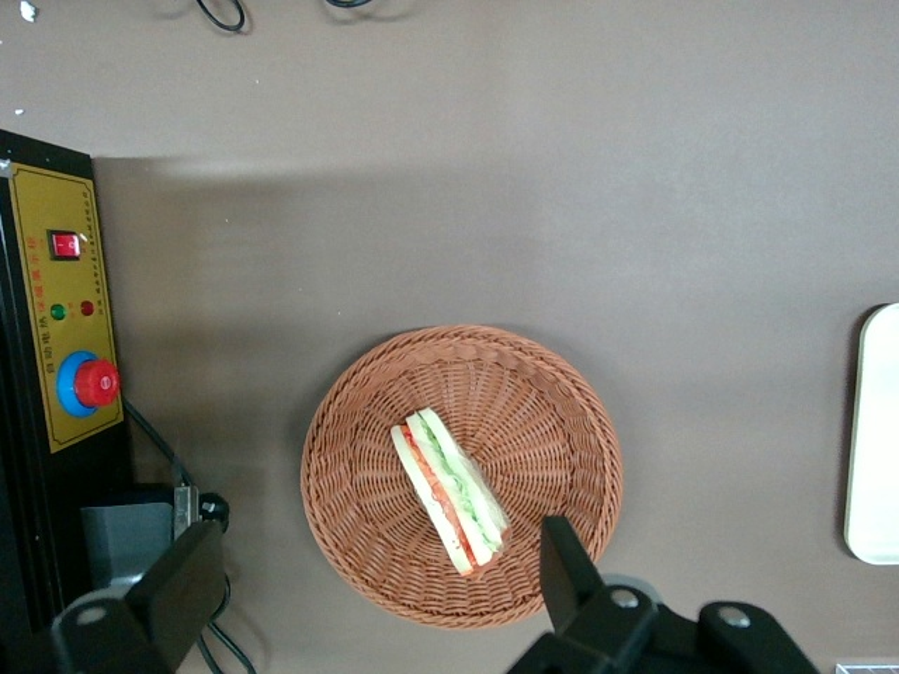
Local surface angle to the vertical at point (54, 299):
2°
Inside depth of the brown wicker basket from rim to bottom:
4.6 cm
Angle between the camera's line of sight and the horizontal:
82°
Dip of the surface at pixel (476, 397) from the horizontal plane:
3°
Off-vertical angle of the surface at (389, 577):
32°
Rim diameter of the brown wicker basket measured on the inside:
27.2 cm
